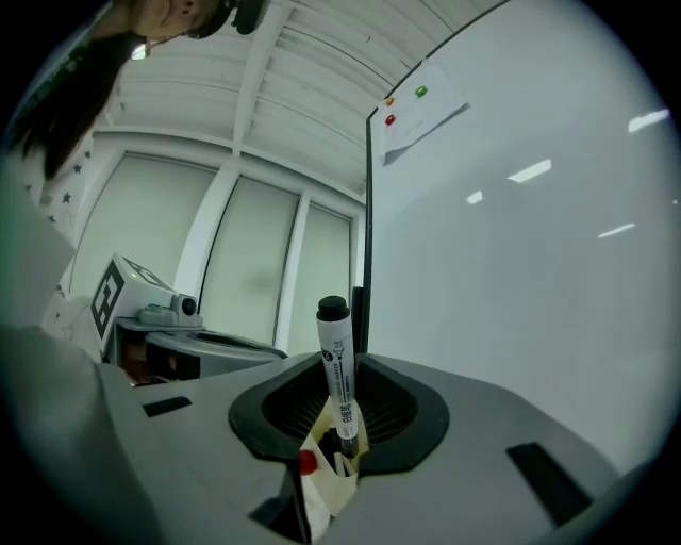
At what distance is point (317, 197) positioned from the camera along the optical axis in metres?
1.807

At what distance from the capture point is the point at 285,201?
1.727 meters

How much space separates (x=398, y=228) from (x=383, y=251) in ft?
0.139

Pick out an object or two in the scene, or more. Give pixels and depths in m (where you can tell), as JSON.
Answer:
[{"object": "red cap", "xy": [308, 462]}, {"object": "cream cardboard holder", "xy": [326, 484]}, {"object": "white marker", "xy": [336, 366], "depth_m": 0.085}]

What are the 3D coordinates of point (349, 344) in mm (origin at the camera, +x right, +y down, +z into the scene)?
(4, 41, 85)

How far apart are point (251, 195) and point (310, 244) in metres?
0.866

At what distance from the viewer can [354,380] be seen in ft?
0.301

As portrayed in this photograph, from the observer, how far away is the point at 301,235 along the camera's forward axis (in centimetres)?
170.4

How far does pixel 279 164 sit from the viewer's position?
1514 mm

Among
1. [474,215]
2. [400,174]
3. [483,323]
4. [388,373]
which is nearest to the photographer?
[388,373]

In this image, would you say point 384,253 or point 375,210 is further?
point 375,210

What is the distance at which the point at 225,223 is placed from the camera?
1397 millimetres

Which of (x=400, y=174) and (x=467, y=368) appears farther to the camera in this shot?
(x=400, y=174)

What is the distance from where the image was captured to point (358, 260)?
2.025 meters

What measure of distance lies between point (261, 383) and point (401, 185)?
28.8 centimetres

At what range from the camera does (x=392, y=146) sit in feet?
0.850

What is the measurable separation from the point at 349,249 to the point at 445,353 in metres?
1.989

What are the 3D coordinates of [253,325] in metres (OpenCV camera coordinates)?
(-0.870, 0.541, 1.437)
